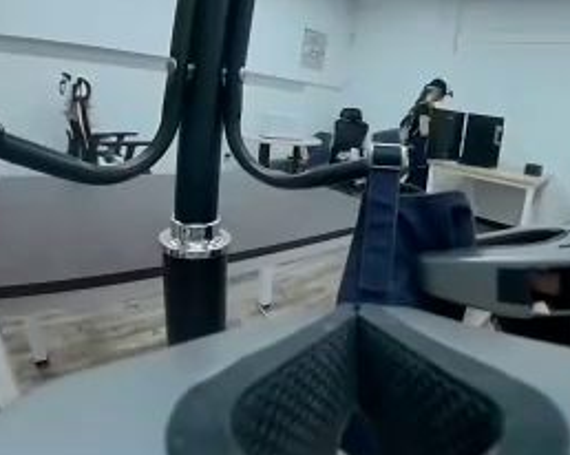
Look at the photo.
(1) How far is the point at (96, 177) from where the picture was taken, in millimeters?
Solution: 189 millimeters
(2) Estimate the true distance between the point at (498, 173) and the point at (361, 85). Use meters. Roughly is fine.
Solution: 2.55 meters
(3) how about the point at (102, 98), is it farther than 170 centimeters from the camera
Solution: Yep
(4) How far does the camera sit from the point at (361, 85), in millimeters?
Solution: 4293 millimeters
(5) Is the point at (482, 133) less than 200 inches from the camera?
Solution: Yep
